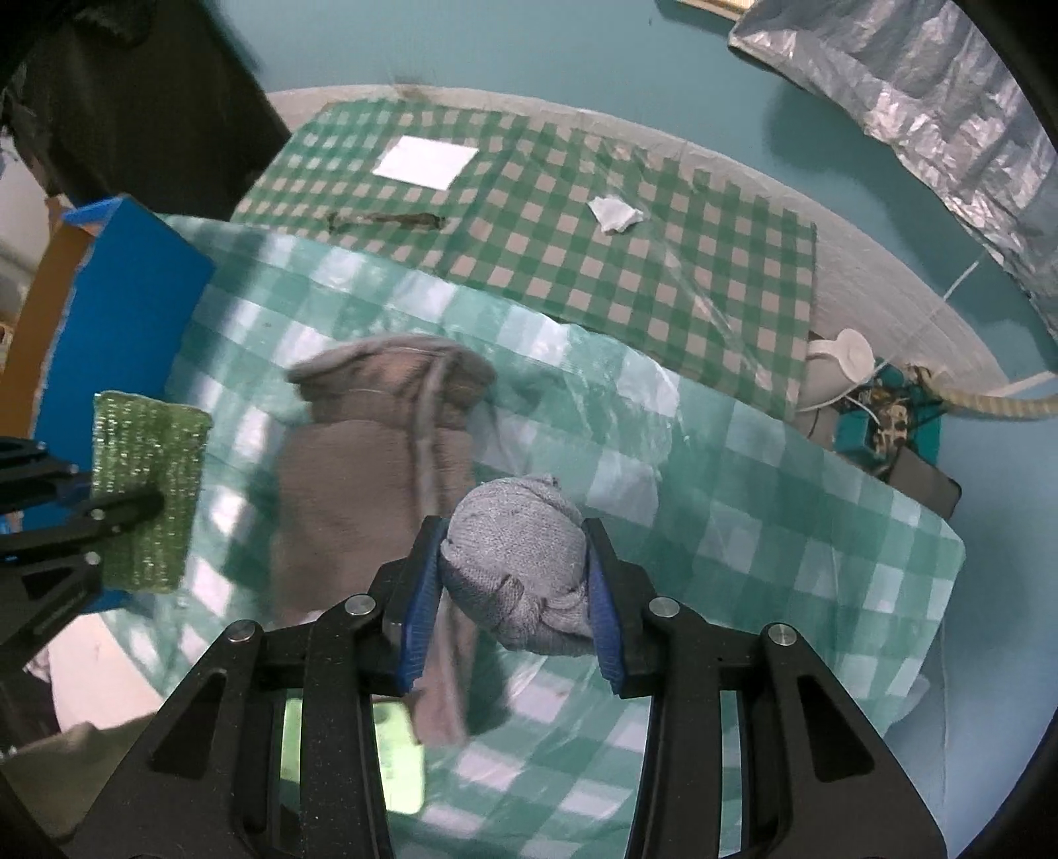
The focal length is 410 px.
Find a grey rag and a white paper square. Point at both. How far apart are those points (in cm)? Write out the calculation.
Grey rag: at (516, 544), depth ~ 9.0 cm
White paper square: at (424, 162), depth ~ 64.1 cm
Difference in the image plane ~ 55.4 cm
Depth difference = 64.1 - 9.0 = 55.1 cm
Total distance = sqrt(difference in the image plane**2 + depth difference**2) = sqrt(55.4**2 + 55.1**2) = 78.1 cm
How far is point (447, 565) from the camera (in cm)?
9.6
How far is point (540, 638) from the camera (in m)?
0.092
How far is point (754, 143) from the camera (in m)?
0.462
